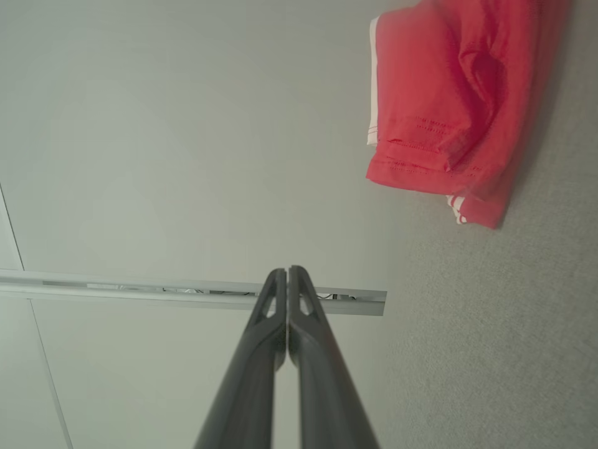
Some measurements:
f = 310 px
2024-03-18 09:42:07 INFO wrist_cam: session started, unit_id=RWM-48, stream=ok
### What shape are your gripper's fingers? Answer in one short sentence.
They are long and narrow, tapering towards the tips.

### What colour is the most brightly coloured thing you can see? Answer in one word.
Red

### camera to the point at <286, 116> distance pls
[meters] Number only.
0.702

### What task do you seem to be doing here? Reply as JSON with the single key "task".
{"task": "handling a piece of cloth, perhaps to pick it up or fold it"}

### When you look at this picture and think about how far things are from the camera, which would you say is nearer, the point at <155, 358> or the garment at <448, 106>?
garment at <448, 106>

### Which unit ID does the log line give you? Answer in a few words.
Unit ID RWM-48

